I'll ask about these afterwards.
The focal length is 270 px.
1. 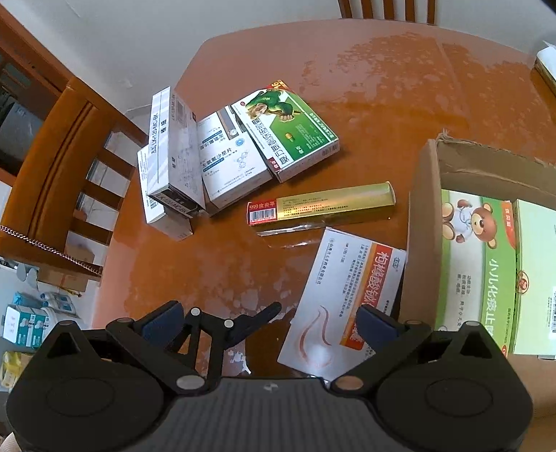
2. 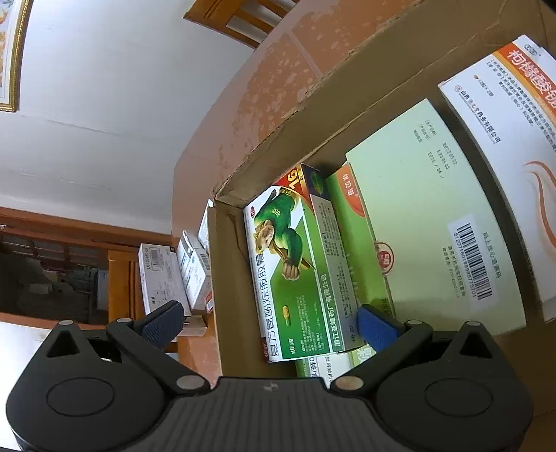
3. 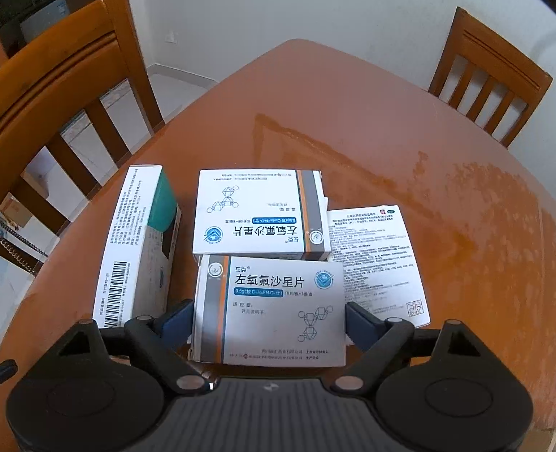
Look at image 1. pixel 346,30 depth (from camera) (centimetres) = 38.3
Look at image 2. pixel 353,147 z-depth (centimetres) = 16.6
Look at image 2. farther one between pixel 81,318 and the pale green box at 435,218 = pixel 81,318
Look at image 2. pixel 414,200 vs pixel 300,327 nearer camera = pixel 414,200
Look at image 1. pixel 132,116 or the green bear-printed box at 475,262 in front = green bear-printed box at 475,262
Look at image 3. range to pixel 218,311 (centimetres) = 12.4
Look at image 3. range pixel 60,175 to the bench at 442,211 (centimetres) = 161.9
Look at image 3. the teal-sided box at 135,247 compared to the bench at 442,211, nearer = teal-sided box
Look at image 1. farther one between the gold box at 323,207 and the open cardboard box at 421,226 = gold box
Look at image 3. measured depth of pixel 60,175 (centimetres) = 109.1
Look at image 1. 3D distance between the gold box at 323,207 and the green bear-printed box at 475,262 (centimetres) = 14.0
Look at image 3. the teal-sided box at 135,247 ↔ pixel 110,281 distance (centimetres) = 2.3
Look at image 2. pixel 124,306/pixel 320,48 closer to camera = pixel 320,48
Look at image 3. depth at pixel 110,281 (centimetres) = 11.9
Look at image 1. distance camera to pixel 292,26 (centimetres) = 42.5
